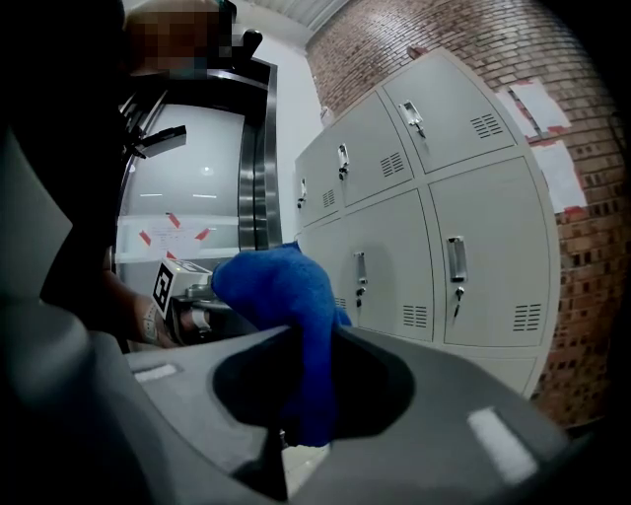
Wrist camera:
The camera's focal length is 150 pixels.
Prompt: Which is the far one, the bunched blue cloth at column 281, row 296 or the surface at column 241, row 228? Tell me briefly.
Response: Looks like the surface at column 241, row 228.

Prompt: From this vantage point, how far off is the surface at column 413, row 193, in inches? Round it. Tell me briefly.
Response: 14 inches or so.

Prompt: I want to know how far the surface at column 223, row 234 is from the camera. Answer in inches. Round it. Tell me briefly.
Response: Roughly 30 inches.

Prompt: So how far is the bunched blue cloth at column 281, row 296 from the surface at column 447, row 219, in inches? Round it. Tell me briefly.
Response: Around 16 inches.

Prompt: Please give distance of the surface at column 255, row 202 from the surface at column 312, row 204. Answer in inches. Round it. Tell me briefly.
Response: Around 15 inches, point to point.

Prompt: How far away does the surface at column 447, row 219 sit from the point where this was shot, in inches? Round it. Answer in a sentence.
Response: Its depth is about 11 inches.

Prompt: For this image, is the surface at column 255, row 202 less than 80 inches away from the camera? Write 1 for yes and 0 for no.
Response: 1

